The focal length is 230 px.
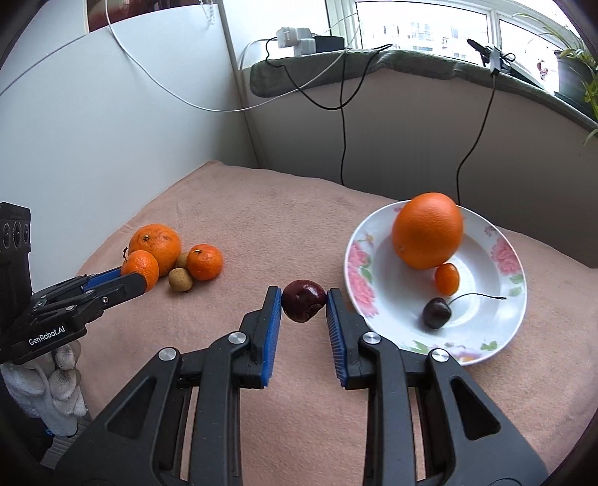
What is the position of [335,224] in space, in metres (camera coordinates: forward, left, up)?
(0.270, -0.041, 0.014)

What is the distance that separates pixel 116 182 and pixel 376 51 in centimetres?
50.4

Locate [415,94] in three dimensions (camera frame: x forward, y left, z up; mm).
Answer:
(283, -182, 227)

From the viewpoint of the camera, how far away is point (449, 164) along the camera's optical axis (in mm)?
321

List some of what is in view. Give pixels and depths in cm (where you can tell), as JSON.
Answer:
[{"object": "flowered plate", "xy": [501, 261]}, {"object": "stemmed cherry", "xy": [437, 312], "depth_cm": 14.9}, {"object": "tiny orange fruit", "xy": [447, 278], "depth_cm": 16.5}, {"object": "dark red cherry", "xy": [304, 306], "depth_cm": 11.2}]

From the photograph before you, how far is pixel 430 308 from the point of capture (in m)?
0.15

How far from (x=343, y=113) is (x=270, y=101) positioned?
6.96 inches

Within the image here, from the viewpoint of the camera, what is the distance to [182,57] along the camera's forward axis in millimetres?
313

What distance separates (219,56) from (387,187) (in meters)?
0.48

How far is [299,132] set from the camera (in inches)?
18.14

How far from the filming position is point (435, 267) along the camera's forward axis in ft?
0.58

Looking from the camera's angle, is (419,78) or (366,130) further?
(366,130)

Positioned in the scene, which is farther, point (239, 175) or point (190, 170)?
point (190, 170)

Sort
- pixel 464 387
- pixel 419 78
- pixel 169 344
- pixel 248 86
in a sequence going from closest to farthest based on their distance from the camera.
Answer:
pixel 464 387 → pixel 169 344 → pixel 419 78 → pixel 248 86

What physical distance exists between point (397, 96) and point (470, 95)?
125 mm

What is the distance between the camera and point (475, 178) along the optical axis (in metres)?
0.30

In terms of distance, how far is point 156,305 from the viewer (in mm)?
217

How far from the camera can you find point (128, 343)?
0.18m
